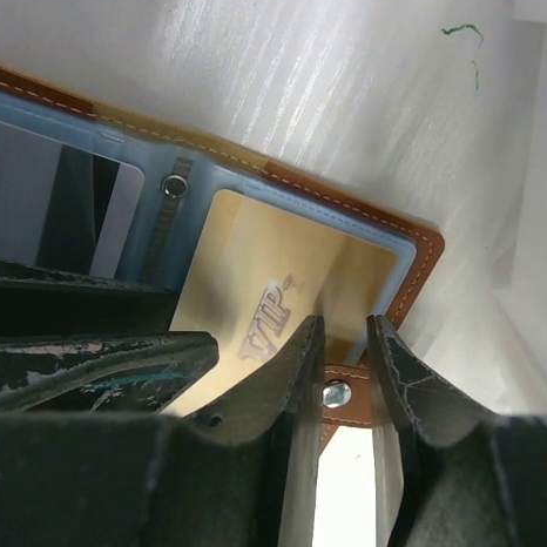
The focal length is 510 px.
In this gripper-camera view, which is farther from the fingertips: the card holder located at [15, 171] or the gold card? The card holder.
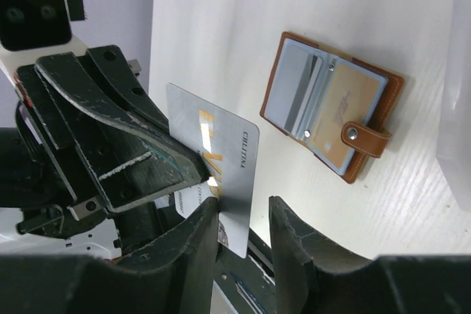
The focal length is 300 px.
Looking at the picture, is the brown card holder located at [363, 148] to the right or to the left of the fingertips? Right.
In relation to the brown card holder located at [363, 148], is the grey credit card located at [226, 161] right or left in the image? Left.
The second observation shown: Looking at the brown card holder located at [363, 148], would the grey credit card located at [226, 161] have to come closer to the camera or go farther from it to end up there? Farther.
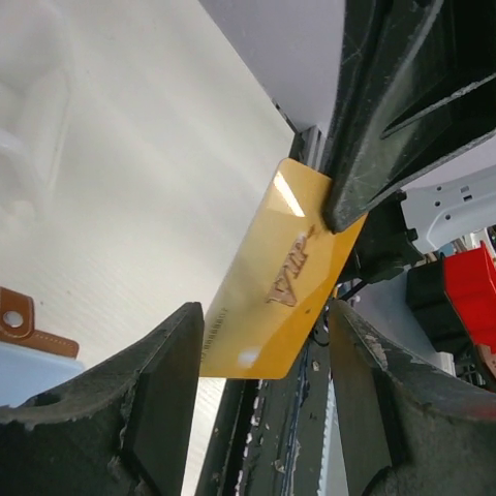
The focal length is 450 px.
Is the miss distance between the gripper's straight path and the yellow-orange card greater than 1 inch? No.
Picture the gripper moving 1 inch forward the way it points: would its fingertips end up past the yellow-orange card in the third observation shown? Yes.
